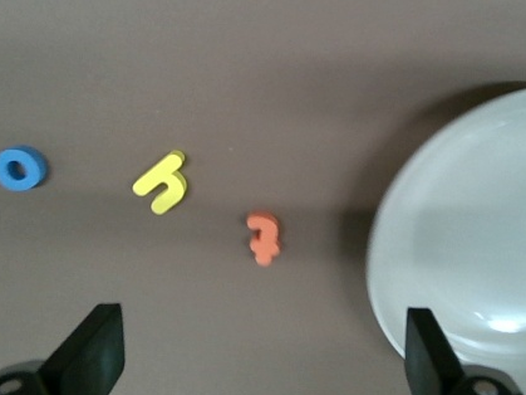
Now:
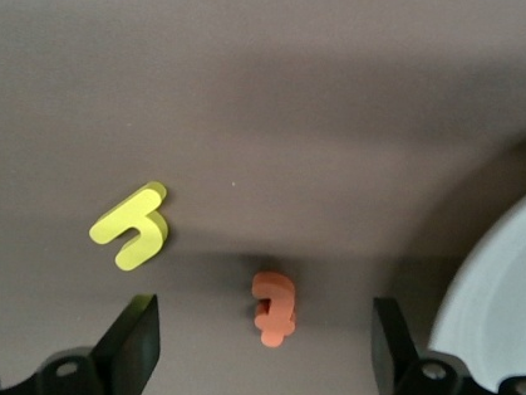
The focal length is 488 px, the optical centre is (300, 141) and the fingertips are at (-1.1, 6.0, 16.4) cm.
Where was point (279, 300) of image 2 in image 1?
[267, 229]
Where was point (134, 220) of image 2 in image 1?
[164, 177]
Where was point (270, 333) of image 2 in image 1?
[262, 255]
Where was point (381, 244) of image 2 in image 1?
[334, 189]
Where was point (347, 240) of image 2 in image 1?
[311, 187]
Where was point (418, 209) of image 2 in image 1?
[358, 162]
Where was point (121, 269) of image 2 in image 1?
[155, 213]
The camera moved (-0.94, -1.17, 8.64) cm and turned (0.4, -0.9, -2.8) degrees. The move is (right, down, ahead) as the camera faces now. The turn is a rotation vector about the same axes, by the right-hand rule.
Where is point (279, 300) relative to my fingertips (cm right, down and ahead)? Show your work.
Match in image 1: (267, 229)
Lens distortion: small
Without the rotation = (267, 229) rotated by (-0.4, 0.9, 2.8) degrees = (270, 231)
Shift in y = 231 - 300 = -69 px
Pixels from centre = 231 - 141 = 90 px
Depth = (focal length * move down - pixels from centre * move ahead) / shift = (488 * (-1.17) - 90 * 8.64) / (-69) = (-570.96 - 777.6) / (-69) = -1348.56 / (-69) = 19.5 cm
Right of the camera = (x - centre x) * depth / focal length = (279 - 300) * 19.5 / 488 = -0.8 cm
Down from the camera = (y - centre y) * depth / focal length = (300 - 141) * 19.5 / 488 = 6.4 cm
From the fingertips = (right, down, depth) - fingertips = (-0.8, 6.4, 19.5) - (-1.1, 6.0, 16.4) = (0.3, 0.4, 3.1) cm
Between the fingers? no
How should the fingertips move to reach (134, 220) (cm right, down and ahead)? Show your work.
Match in image 1: (164, 177)
Lens distortion: small
Without the rotation = (164, 177) rotated by (-0.4, 0.9, 2.8) degrees = (170, 174)
Shift in y = 174 - 220 = -46 px
Pixels from centre = 174 - 141 = 33 px
Depth = (focal length * move down - pixels from centre * move ahead) / shift = (488 * (-1.17) - 33 * 8.64) / (-46) = (-570.96 - 285.12) / (-46) = -856.08 / (-46) = 18.6 cm
Right of the camera = (x - centre x) * depth / focal length = (134 - 300) * 18.6 / 488 = -6.3 cm
Down from the camera = (y - centre y) * depth / focal length = (220 - 141) * 18.6 / 488 = 3.0 cm
From the fingertips = (right, down, depth) - fingertips = (-6.3, 3.0, 18.6) - (-1.1, 6.0, 16.4) = (-5.2, -3.0, 2.2) cm
Between the fingers? no
